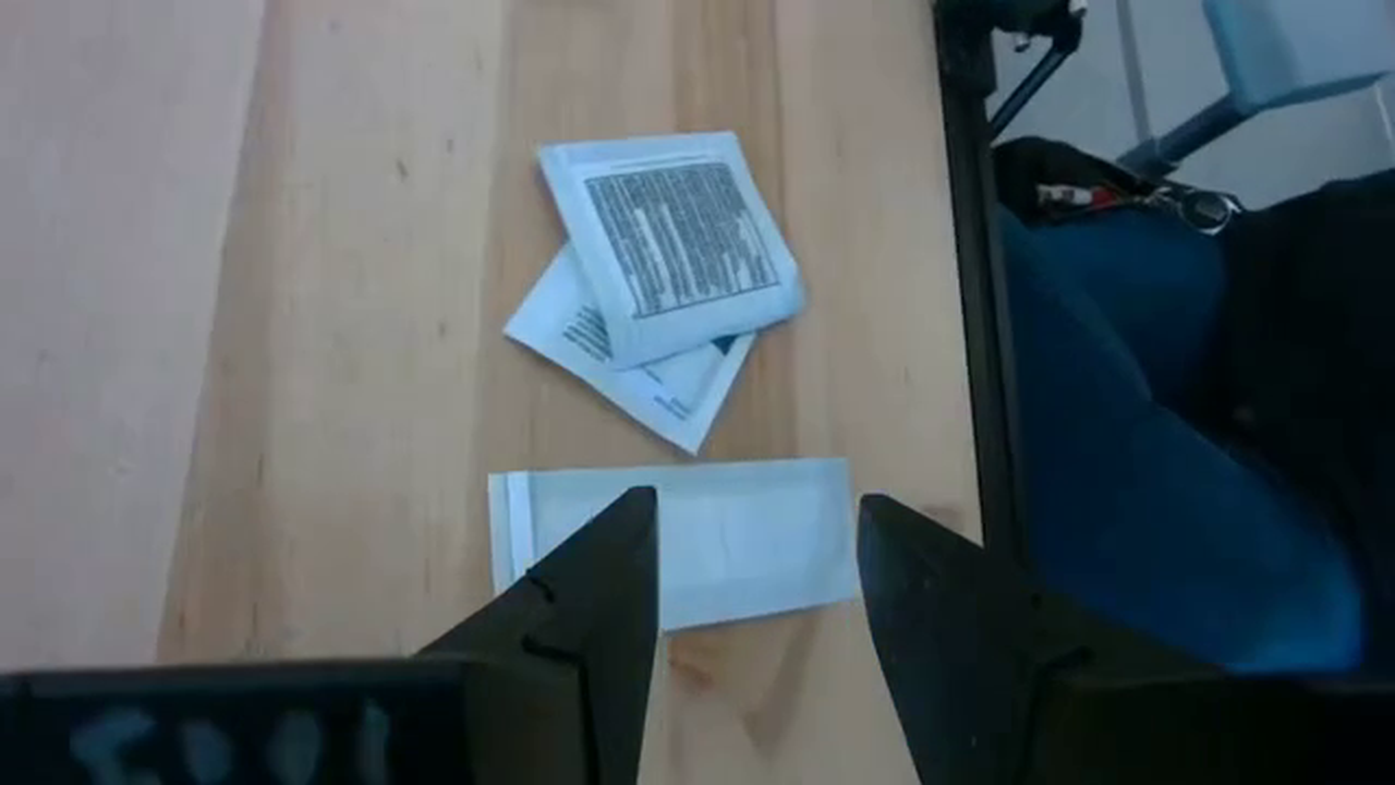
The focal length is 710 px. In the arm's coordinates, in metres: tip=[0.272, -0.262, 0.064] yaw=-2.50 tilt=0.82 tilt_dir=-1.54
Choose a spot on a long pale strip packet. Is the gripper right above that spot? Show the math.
Long pale strip packet: at (678, 537)
Where the gripper would land: (626, 547)
Gap right in the picture ≈ 0.012 m
Gap up in the picture ≈ 0.002 m
Picture right, in the arm's axes = (cos(yaw), sin(yaw)) = (cos(-2.50), sin(-2.50)) = (-0.801, -0.598)
Picture up, in the arm's axes = (-sin(yaw), cos(yaw)) = (0.598, -0.801)
Move = gap right · picture right + gap up · picture up = 0.012 · (-0.801, -0.598) + 0.002 · (0.598, -0.801) = (-0.008, -0.009) m
Goal = tip + move = (0.272, -0.262) + (-0.008, -0.009) = (0.264, -0.271) m
Length of the move = √((-0.008)² + (-0.009)²) = 0.012 m
Lined up (within 0.02 m)? 0.012 < 0.02, so yes
